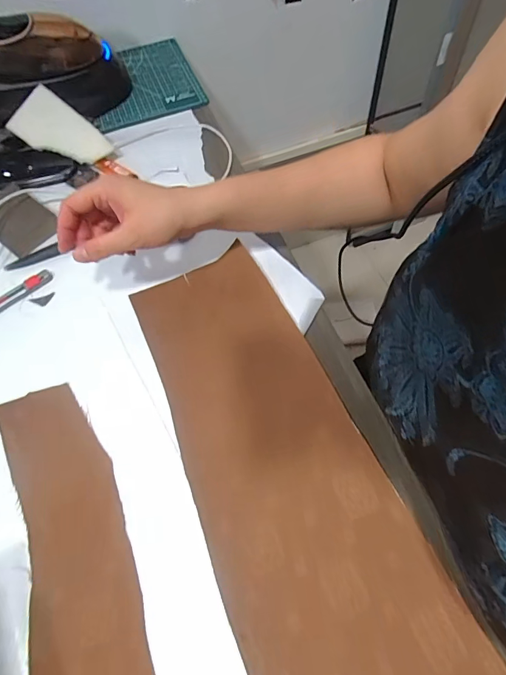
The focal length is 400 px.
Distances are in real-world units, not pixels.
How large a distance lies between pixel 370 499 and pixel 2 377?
0.384 m

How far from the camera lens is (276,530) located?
350 mm

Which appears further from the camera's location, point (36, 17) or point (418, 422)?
point (36, 17)

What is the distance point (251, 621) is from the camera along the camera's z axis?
322mm

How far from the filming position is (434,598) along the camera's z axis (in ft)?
1.073

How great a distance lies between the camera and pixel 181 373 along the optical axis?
420 mm

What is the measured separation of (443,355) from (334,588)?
0.215m

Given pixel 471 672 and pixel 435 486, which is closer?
pixel 435 486

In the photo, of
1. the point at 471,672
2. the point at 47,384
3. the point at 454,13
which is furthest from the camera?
the point at 454,13

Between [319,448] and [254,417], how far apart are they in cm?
6.7

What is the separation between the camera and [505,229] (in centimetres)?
19.4

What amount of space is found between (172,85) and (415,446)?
2.286 ft

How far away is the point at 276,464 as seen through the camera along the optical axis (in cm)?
37.0

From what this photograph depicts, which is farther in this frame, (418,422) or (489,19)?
(489,19)

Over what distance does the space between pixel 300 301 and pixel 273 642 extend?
0.987 ft

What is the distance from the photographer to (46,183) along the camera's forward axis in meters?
0.562

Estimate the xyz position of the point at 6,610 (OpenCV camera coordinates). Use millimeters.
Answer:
(-199, 218, 328)

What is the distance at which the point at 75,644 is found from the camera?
320 millimetres

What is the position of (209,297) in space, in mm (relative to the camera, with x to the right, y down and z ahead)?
(-50, -48, 452)

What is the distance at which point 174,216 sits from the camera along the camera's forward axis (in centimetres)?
35.7

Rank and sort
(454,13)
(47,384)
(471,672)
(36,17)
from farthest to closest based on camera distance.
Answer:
(454,13), (36,17), (47,384), (471,672)

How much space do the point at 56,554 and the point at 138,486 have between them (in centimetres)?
8.3

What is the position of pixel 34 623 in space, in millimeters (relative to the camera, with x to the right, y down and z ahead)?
(-174, 224, 325)
